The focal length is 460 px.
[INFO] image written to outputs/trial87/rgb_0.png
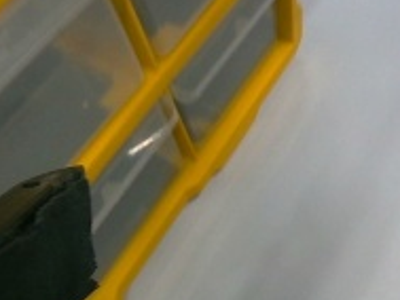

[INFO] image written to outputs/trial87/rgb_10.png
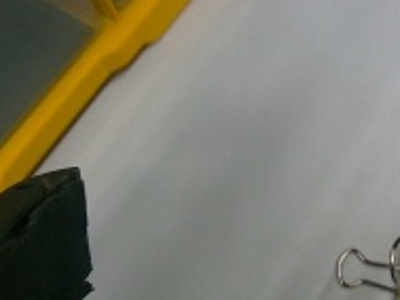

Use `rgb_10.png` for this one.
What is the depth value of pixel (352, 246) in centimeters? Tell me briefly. The distance from the camera to pixel (352, 246) is 20.5 cm.
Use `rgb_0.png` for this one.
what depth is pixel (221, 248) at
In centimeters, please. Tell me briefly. Along the camera's viewing axis, pixel (221, 248) is 31.0 cm out.
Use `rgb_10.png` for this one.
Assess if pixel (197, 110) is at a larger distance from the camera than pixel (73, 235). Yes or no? yes
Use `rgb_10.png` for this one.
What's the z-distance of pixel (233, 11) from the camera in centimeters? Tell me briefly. Pixel (233, 11) lies at roughly 27.4 cm from the camera.
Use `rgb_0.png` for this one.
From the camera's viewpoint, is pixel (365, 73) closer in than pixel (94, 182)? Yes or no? no
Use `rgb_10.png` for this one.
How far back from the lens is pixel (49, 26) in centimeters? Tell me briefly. The depth at pixel (49, 26) is 22.3 cm.
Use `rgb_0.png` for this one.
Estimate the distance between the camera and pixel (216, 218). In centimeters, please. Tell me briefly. From the lens, pixel (216, 218) is about 32.1 cm away.
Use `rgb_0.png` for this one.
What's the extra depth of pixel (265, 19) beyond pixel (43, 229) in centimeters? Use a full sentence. The distance from the camera to pixel (265, 19) exceeds that to pixel (43, 229) by 24.2 cm.
